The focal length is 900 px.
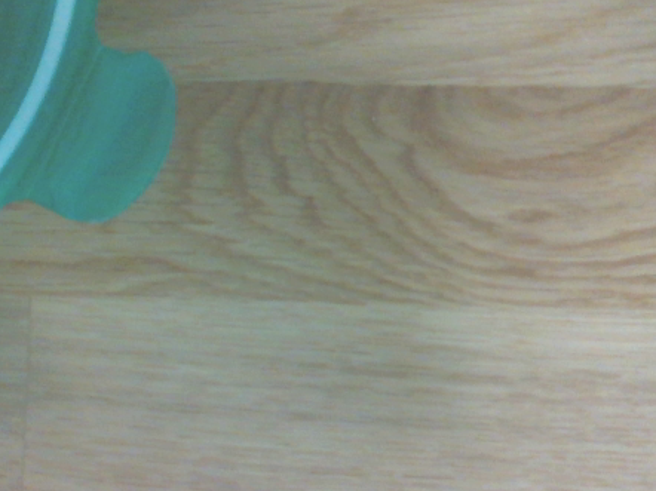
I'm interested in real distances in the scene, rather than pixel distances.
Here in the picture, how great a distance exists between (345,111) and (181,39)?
0.043m

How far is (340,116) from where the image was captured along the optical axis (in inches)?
8.46

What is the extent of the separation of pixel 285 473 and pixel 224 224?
60mm

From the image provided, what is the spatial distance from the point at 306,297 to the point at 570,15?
0.089m

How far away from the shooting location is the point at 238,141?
0.214 meters

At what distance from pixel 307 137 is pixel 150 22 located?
0.155 ft

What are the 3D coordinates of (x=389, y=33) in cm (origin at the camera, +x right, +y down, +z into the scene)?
(1.4, -5.0, 21.7)

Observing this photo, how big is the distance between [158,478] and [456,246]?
3.43 inches

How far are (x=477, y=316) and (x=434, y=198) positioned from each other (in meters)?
0.029

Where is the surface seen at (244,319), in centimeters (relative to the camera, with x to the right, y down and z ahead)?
(-2.0, 1.7, 20.9)

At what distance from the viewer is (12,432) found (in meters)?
0.204

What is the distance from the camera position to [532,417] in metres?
0.206

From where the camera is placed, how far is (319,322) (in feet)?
0.686

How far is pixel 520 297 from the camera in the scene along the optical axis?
20.9 centimetres

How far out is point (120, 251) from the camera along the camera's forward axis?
0.691ft

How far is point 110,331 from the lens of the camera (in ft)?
0.681

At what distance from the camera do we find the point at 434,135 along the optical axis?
0.214 meters

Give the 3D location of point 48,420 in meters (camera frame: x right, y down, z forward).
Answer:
(-0.065, 0.041, 0.204)
